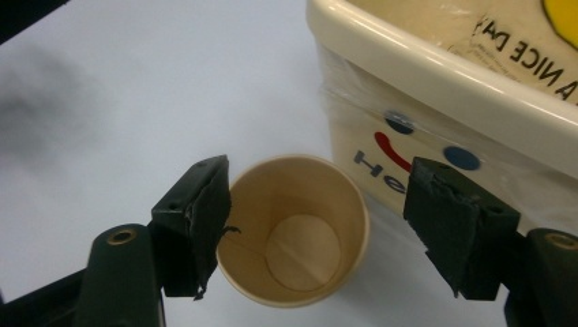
**Let me know whether the cream tub located at (470, 102) is farther from the camera than 20 centimetres.
Options: No | Yes**
No

**Let me know whether pixel (30, 49) is farther from the camera than 20 centimetres.
Options: No | Yes**
Yes

**Let me know whether pixel (22, 177) is farther from the camera than 20 centimetres.
Options: No | Yes**
Yes

**Let me know whether pixel (405, 303) is farther from the camera than 10 centimetres.
Options: No | Yes**
Yes

**Let me know whether pixel (507, 154) is farther from the camera than 5 centimetres.
Options: No | Yes**
Yes

